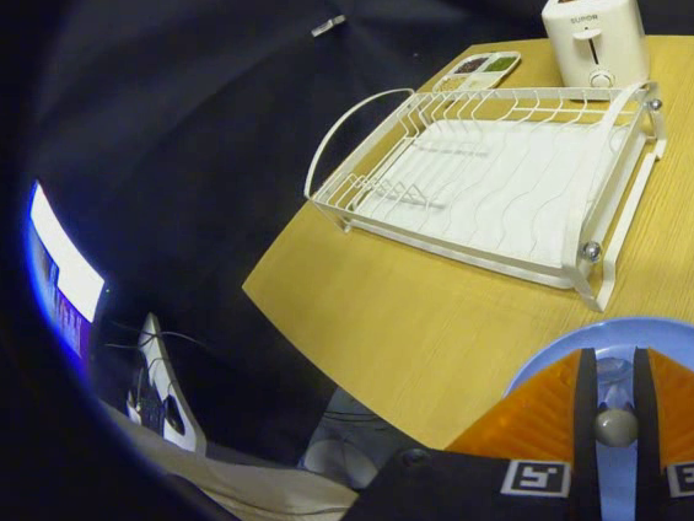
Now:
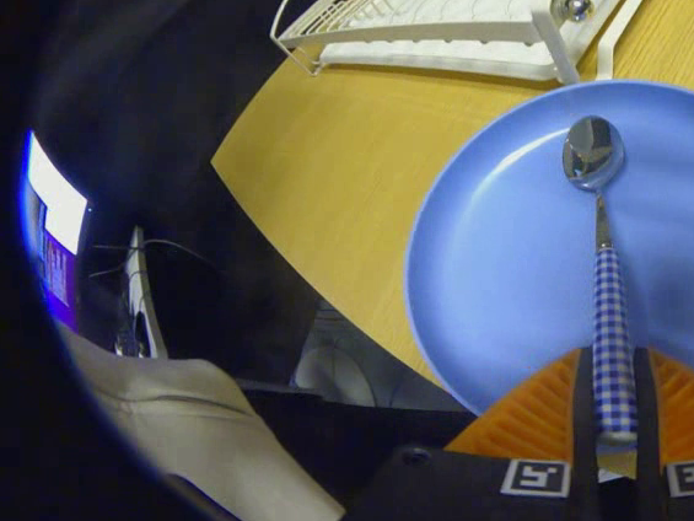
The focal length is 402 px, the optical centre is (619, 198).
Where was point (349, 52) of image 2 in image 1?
[384, 230]
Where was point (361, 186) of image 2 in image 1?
[420, 353]
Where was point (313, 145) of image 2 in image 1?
[361, 306]
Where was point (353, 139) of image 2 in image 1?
[402, 309]
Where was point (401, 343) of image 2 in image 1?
hidden
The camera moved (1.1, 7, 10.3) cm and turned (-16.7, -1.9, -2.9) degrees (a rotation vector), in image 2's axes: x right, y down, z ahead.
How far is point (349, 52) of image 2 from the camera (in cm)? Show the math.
Match in image 1: (384, 230)
Lens distortion: too large to triangulate
Depth by eye ≈ 33.5 cm
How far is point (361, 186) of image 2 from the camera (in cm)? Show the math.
Match in image 1: (420, 353)
Lens distortion: too large to triangulate
Depth by eye ≈ 26.1 cm
